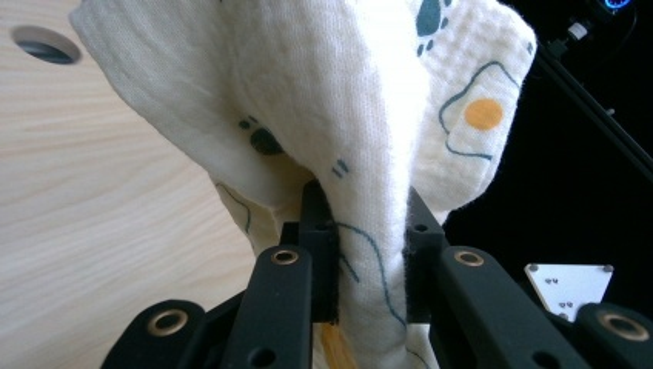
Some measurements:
1. Does the gap between the lens and the point at (222, 211) exceed 30 inches? True or false?
false
2. So how much further back is the point at (117, 156) than the point at (444, 325), then?
8.4 inches
3. Need to know the nearer one: the point at (621, 339) or the point at (79, 166).
the point at (621, 339)
4. Can you see whether the point at (30, 314) or the point at (321, 17) is farther from the camera?
the point at (30, 314)
